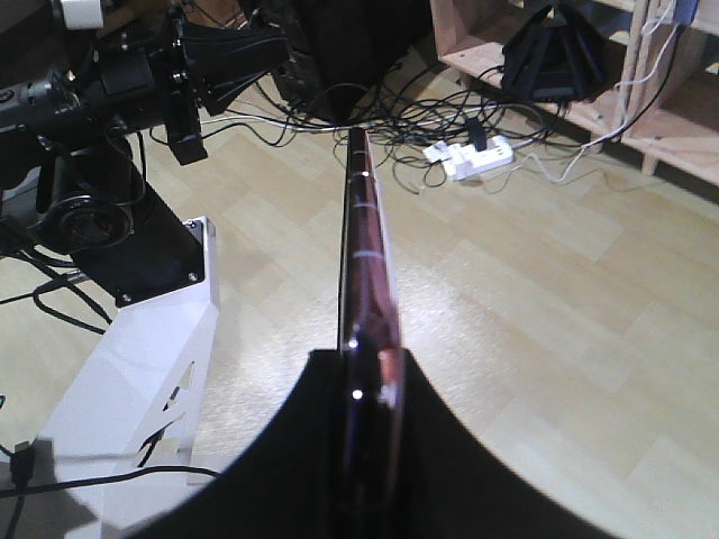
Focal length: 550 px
Please tell me the depth of the power strip at x=472, y=157 as seen from the camera. Use m. Tell me briefly.
The camera sees the power strip at x=472, y=157 at a depth of 1.54m.
Is it more than 0.07m from the camera to the phone at x=362, y=226?
yes
What's the depth to the point at x=114, y=447 in m? Tell me briefly.
Looking through the camera, the point at x=114, y=447 is about 0.49m away.
Is the point at x=510, y=283 in front of the point at x=608, y=441, as seen from the camera?
no
Depth of the point at x=530, y=327 from the viewer in m? Tell me briefly.
The camera is separated from the point at x=530, y=327 by 1.25m.
